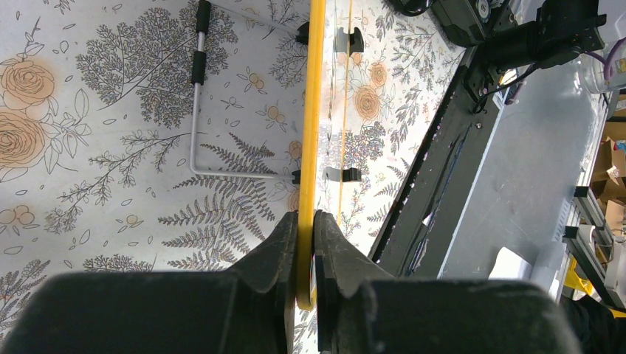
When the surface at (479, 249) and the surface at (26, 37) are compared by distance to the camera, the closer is the surface at (26, 37).
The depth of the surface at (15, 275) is 21 cm.
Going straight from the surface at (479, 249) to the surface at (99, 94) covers 56 cm.
